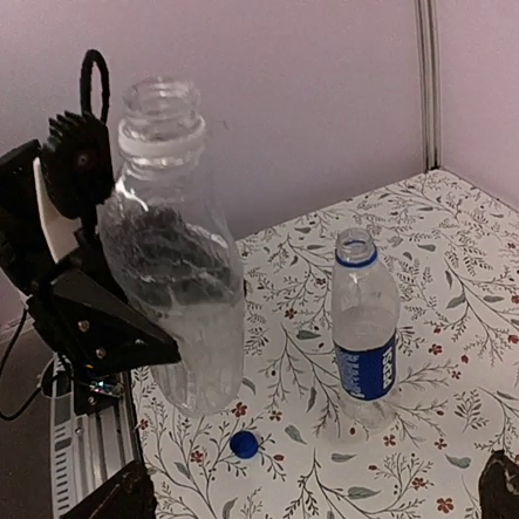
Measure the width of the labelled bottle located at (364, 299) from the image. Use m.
0.052 m
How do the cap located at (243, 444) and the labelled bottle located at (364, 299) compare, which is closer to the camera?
The labelled bottle
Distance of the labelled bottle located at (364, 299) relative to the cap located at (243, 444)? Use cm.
22.8 cm
